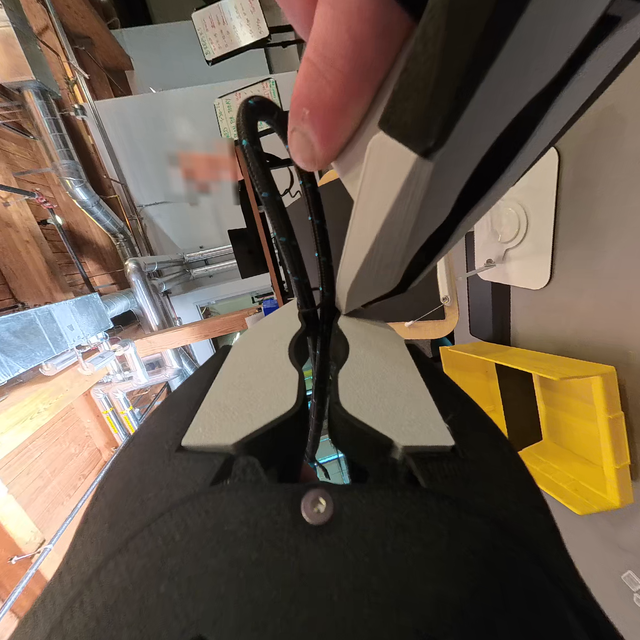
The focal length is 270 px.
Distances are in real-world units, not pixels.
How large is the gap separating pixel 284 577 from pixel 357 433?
3.2cm

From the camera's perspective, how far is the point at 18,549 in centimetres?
171.1

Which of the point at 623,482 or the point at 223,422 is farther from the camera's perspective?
the point at 623,482

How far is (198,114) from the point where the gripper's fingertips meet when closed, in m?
5.04

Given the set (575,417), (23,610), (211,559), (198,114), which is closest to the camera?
(211,559)

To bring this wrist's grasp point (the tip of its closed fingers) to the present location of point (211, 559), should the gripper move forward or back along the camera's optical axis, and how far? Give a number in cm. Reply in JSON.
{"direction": "back", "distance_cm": 10.0}

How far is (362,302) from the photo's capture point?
101 mm

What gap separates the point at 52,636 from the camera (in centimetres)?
3.7

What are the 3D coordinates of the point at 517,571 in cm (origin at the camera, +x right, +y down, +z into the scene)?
(3.1, 3.9, 4.2)

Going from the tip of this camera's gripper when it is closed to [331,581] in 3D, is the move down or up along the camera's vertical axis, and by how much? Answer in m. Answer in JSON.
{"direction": "down", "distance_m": 0.050}

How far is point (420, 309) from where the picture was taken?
19.26 inches

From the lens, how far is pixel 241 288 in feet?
13.09

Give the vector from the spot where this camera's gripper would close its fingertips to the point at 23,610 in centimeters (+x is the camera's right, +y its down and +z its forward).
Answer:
(-202.0, 198.9, 168.6)

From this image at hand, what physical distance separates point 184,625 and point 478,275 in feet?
2.28

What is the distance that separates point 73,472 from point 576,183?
3.82 meters

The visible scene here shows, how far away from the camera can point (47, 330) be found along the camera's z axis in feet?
5.48

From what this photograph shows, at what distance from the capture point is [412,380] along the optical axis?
7.9 cm

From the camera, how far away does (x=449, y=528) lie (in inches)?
1.81

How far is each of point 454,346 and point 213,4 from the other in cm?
183.0

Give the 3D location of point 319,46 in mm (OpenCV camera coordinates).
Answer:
(0, -64, 63)

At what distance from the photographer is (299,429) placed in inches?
2.80

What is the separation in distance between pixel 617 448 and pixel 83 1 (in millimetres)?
7486

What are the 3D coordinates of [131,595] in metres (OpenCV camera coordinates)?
(-0.028, 0.040, 0.039)

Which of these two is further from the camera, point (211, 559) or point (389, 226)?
point (389, 226)

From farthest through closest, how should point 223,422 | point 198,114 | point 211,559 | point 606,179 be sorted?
point 198,114, point 606,179, point 223,422, point 211,559

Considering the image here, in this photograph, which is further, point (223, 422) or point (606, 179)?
point (606, 179)

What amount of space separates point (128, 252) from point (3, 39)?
5.839 ft
